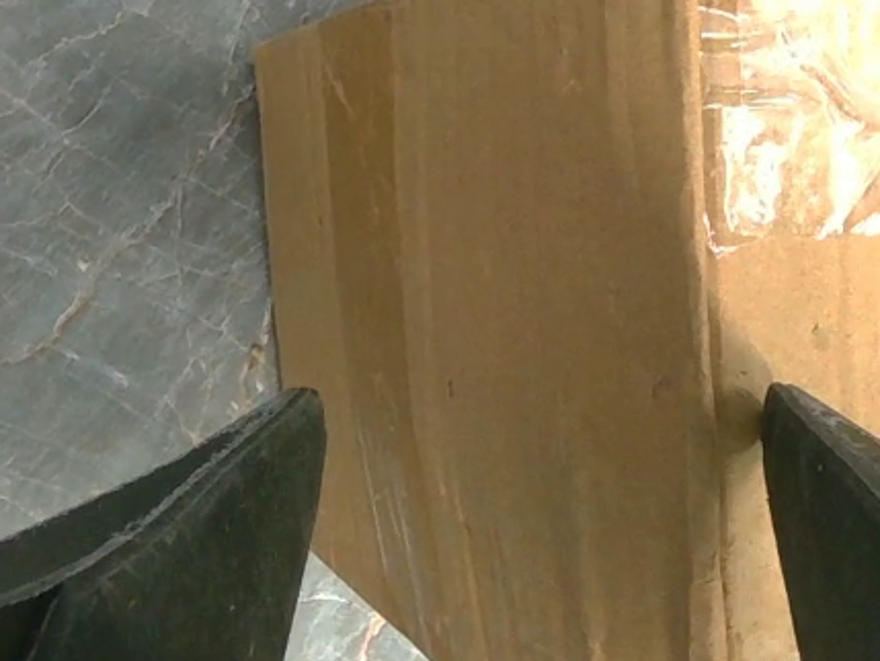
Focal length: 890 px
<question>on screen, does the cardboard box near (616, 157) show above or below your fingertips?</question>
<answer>above</answer>
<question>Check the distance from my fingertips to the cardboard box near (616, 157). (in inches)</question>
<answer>1.7 in</answer>
